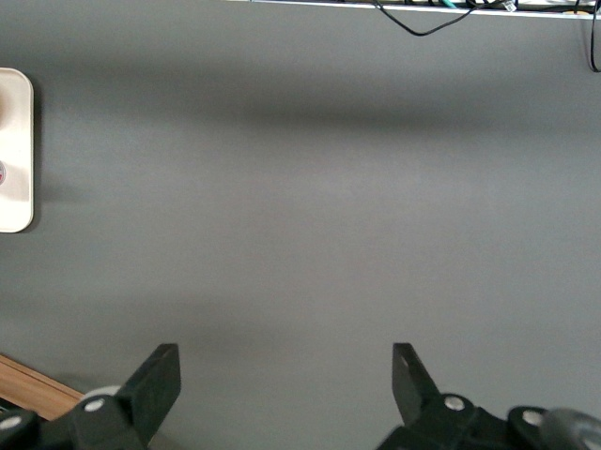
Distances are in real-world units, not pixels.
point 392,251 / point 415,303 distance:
97 mm.
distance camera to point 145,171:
594 mm.
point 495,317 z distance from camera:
637 mm.
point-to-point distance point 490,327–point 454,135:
331 mm.
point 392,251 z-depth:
621 mm.
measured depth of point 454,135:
608 mm.
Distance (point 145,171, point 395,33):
456 mm.
